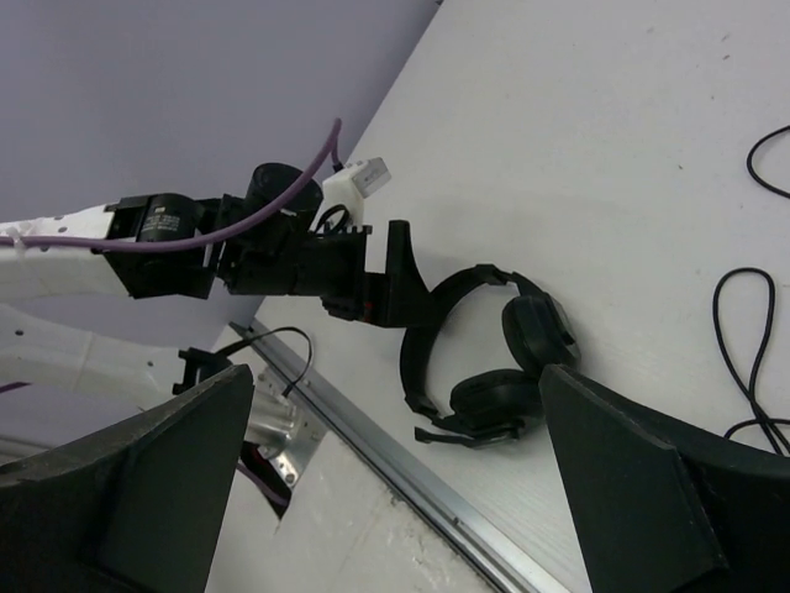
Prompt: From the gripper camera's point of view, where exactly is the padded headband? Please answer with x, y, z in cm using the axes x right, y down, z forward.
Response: [2.3, 4.3, 54.3]

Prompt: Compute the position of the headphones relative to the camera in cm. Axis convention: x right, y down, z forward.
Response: [7.8, 8.4, 39.0]

